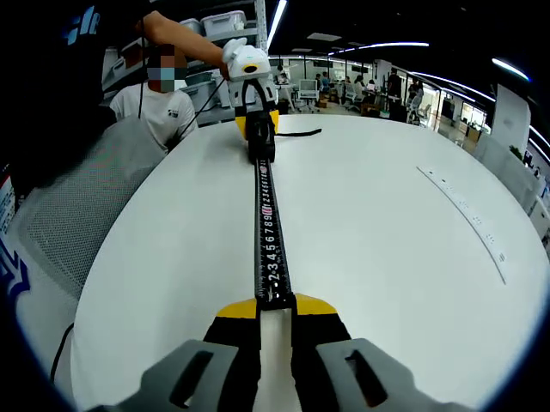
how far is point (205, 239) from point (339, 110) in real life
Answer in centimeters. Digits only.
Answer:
483.8
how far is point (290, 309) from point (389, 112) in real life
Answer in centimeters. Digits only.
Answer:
514.5
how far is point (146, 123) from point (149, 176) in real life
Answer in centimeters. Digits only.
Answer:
65.4
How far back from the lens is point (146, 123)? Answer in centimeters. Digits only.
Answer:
67.3
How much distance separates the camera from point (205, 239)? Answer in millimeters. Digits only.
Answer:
183
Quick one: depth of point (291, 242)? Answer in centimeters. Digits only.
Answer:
17.6
